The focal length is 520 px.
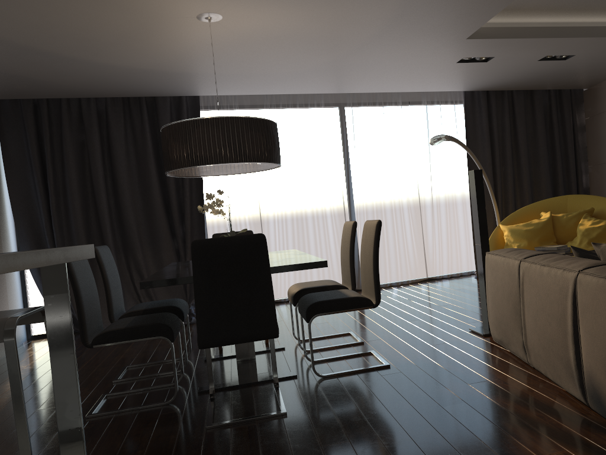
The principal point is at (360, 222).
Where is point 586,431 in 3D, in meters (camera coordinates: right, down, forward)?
(0.97, 0.89, 2.22)

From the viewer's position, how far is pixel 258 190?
645 centimetres

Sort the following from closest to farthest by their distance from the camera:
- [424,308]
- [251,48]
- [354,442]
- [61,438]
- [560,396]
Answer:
[61,438] → [354,442] → [560,396] → [251,48] → [424,308]

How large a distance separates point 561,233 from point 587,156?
8.88 ft

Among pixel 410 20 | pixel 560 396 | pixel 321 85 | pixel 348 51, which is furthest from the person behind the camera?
pixel 321 85

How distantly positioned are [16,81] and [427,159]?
4.75m

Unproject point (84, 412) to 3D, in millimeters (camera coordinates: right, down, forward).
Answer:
(-1639, 1127, 3096)

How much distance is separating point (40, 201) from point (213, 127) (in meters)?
3.31

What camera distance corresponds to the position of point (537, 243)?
5.48m

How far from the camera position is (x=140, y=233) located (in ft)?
19.2

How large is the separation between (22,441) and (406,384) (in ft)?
6.53

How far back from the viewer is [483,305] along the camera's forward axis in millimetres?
4086

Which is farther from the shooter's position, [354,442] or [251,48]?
[251,48]

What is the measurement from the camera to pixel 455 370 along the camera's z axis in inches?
126

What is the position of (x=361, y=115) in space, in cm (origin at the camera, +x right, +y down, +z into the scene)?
(2, -142, 696)

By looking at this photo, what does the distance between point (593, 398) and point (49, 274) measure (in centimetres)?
218

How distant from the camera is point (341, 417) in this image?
2.63m

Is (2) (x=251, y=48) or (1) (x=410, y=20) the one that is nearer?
(1) (x=410, y=20)

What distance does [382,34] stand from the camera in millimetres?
4389

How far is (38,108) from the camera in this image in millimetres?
5585

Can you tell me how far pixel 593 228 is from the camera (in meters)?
5.21

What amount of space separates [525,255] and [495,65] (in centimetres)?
326

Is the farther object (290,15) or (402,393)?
(290,15)
